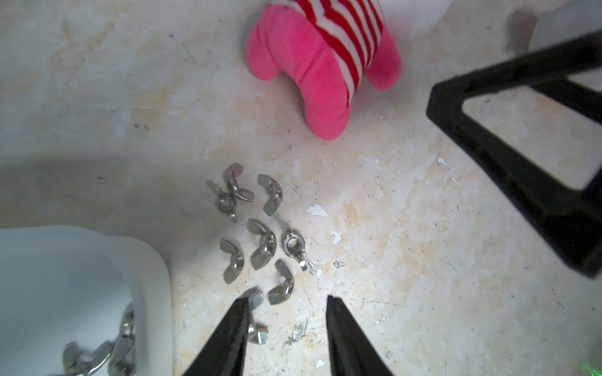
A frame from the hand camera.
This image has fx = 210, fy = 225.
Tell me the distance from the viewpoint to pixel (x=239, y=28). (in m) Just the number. 0.210
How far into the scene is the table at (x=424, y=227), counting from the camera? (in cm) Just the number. 21.0
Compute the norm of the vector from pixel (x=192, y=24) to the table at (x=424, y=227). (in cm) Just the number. 29.4
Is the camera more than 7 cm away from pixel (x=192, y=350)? yes
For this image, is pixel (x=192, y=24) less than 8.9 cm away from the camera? no
